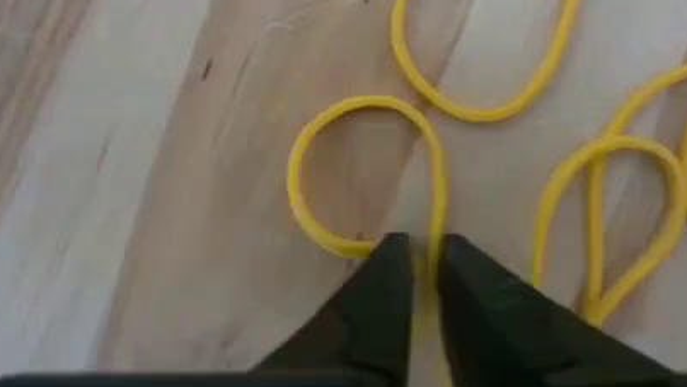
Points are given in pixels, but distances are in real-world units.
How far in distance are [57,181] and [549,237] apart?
0.096m

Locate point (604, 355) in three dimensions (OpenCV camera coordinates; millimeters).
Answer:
(29, 18, 61)

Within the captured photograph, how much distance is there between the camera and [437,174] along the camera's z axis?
107mm

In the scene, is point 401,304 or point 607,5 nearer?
point 401,304

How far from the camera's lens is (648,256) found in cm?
10.7

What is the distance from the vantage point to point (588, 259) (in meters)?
0.109

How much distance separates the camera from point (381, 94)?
10.3cm

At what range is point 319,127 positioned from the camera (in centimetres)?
10.4

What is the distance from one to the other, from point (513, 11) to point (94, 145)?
8.3cm

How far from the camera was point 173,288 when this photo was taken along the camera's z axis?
0.367 feet

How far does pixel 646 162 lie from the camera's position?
0.343ft

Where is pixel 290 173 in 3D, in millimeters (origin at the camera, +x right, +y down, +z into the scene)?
(-10, -4, 106)

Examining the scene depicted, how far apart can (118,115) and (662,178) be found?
10.6cm

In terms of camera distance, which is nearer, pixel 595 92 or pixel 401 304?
pixel 401 304

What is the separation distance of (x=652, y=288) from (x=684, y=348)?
0.60 inches

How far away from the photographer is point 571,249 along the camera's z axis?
108 mm

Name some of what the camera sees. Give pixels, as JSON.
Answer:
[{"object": "yellow rubber band", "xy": [427, 212]}, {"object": "yellow bands", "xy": [559, 38]}]
